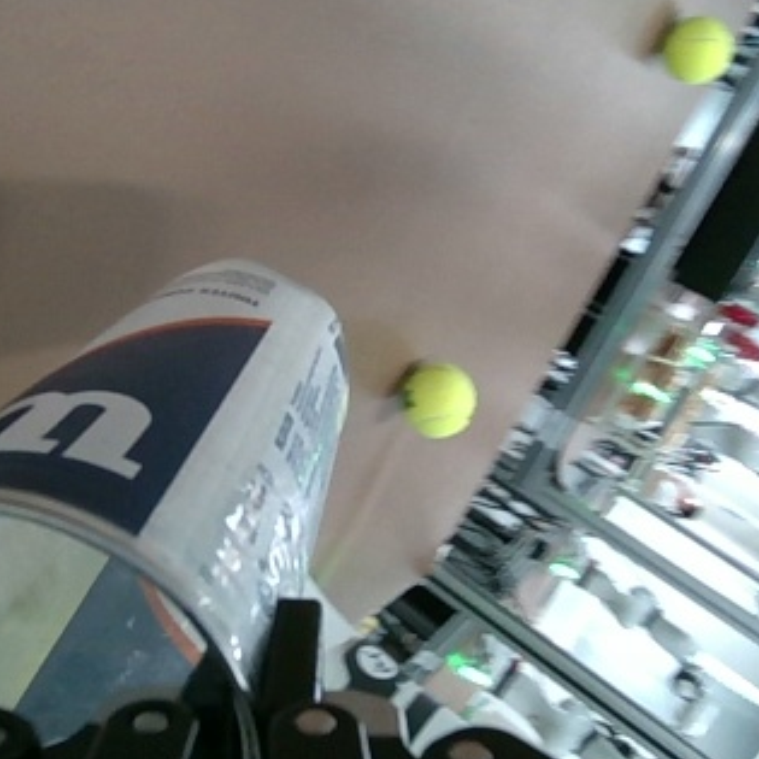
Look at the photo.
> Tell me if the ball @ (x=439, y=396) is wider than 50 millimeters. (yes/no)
Yes.
